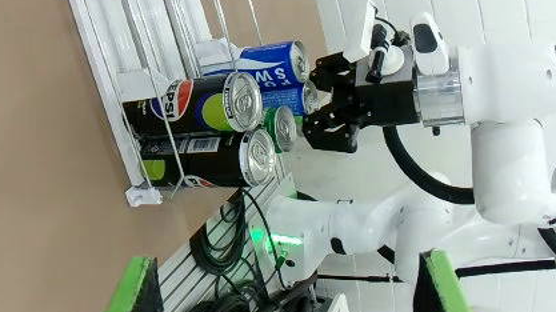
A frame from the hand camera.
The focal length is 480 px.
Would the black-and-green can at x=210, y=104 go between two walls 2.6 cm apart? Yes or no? no
